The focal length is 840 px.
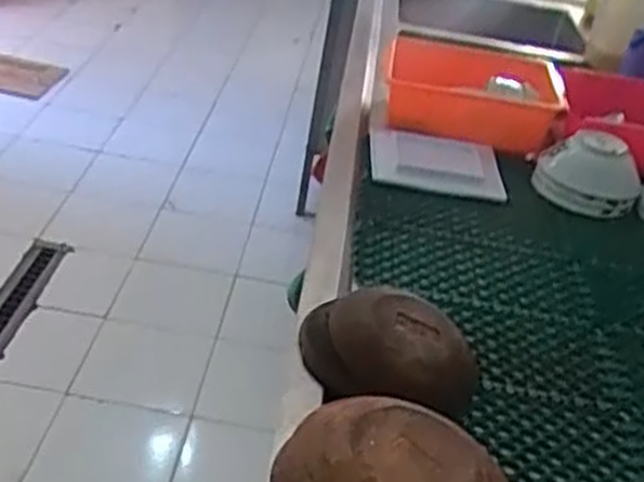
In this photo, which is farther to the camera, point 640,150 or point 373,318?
point 640,150

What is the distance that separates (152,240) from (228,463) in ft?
2.20

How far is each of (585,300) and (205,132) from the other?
200.2 cm

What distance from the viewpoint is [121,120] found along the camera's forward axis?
287.8cm

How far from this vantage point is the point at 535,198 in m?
1.28

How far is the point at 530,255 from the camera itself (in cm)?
114.4

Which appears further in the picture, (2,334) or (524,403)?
(2,334)

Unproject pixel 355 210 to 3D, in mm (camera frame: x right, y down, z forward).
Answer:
(46, -42, 1154)

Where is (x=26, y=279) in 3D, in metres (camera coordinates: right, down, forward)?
(-0.769, 0.100, 2.161)

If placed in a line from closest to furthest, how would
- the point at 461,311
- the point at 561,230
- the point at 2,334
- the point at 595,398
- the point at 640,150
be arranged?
the point at 595,398 < the point at 461,311 < the point at 561,230 < the point at 640,150 < the point at 2,334

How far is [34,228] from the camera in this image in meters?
2.32

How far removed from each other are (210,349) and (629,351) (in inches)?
51.66

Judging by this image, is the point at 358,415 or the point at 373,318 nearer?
the point at 358,415

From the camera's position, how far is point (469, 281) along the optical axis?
42.24 inches

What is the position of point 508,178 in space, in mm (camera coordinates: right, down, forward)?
(287, -96, 1312)

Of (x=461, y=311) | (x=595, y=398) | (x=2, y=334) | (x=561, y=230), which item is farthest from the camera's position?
(x=2, y=334)

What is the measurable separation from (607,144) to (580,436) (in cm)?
59.5

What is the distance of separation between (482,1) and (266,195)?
0.84m

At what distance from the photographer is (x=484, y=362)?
92.6 centimetres

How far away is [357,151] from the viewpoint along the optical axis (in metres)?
1.32

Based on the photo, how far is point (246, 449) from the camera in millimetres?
2054

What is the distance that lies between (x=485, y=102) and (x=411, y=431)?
2.675 feet

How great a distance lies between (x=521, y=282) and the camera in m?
1.09
